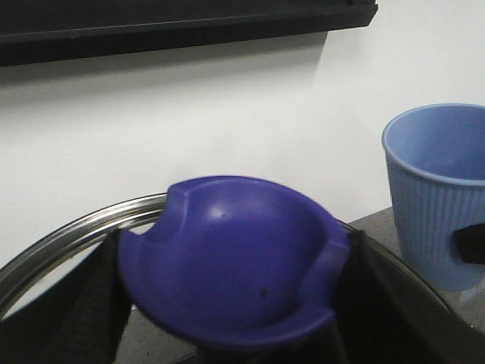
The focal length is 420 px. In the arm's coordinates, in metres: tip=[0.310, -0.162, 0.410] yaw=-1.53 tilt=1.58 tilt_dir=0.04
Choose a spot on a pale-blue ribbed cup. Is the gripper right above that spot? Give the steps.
Pale-blue ribbed cup: at (448, 149)
Spot straight below the gripper: (237, 275)
Error right in the image ≈ 0.143 m
Error up in the image ≈ 0.166 m
Image right, in the arm's axes = (cos(yaw), sin(yaw)) = (cos(-1.53), sin(-1.53)) = (0.041, -0.999)
Image up, in the arm's axes = (-sin(yaw), cos(yaw)) = (0.999, 0.041)
Move = error right * image right + error up * image up = 0.143 * (0.041, -0.999) + 0.166 * (0.999, 0.041) = (0.172, -0.136) m
Goal = tip + move = (0.310, -0.162) + (0.172, -0.136) = (0.482, -0.298) m
Distance to move = sqrt(0.172^2 + (-0.136)^2) = 0.219 m
Lined up (within 0.02 m)? 0.219 >= 0.02, so no
